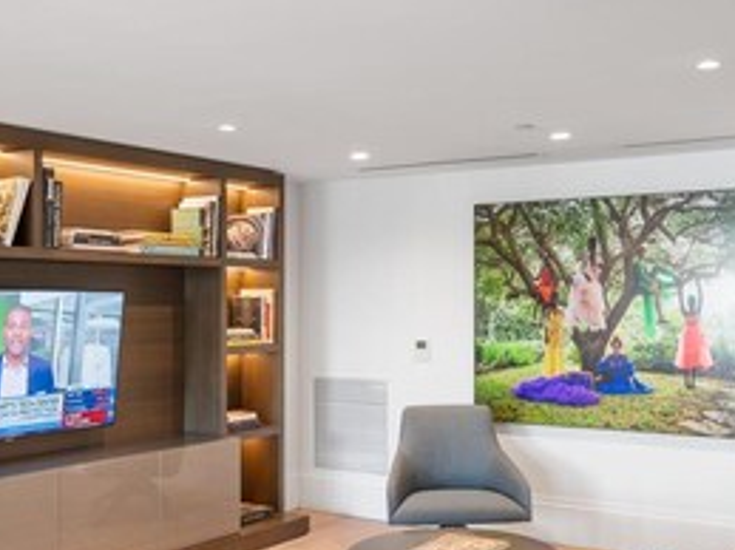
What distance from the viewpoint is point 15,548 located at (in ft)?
14.6

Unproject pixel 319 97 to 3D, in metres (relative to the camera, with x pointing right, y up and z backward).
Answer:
(-0.20, 0.74, -4.01)

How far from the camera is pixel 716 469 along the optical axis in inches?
205

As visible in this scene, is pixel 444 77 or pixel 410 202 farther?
pixel 410 202

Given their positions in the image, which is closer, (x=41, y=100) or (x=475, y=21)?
(x=475, y=21)

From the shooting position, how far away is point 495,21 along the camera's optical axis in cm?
289

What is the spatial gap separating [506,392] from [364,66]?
3.02m

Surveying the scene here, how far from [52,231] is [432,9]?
2.76 meters

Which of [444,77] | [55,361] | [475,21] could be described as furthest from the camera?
[55,361]

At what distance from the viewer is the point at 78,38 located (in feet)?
10.2

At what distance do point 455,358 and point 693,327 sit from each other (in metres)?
1.58

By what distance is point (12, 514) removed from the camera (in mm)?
4448

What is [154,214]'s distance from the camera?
19.2ft

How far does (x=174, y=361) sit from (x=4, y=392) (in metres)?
1.34

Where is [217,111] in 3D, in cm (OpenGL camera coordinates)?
(-68, 74, -433)

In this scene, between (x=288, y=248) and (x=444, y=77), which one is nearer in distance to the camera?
(x=444, y=77)

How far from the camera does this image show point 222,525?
558 cm

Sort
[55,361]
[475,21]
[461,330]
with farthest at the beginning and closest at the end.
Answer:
[461,330] > [55,361] > [475,21]

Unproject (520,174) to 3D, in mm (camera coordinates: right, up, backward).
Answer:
(975, 633, -5938)

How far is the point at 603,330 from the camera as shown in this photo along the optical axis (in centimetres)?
559

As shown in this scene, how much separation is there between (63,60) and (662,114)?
256cm

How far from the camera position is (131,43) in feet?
10.5

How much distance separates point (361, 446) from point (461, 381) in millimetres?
944
